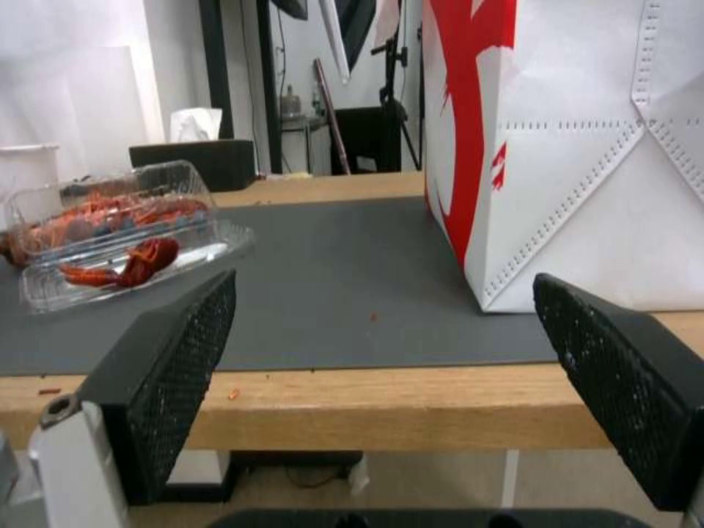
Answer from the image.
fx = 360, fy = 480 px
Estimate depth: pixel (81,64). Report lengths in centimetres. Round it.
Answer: It's 78 centimetres away.
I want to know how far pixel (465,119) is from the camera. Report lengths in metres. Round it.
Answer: Roughly 0.26 metres from the viewpoint.
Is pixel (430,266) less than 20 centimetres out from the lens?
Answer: Nope.
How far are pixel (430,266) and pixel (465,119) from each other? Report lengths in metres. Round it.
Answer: Looks like 0.11 metres.
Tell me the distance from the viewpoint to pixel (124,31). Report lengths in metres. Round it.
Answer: Pixel (124,31) sits about 0.75 metres away.
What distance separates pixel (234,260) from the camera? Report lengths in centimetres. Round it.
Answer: Around 38 centimetres.
